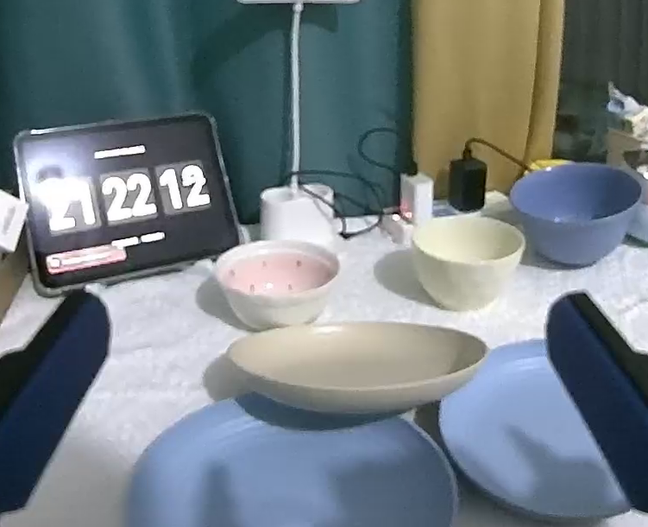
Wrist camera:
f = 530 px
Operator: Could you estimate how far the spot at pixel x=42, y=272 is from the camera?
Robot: 505 mm.
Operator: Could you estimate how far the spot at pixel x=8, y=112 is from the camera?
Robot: 565 mm.
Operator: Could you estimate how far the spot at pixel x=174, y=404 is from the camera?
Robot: 401 mm.
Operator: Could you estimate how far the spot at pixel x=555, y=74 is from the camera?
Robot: 670 mm.
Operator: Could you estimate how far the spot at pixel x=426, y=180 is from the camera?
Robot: 651 mm.
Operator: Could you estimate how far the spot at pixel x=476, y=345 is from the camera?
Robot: 403 mm.
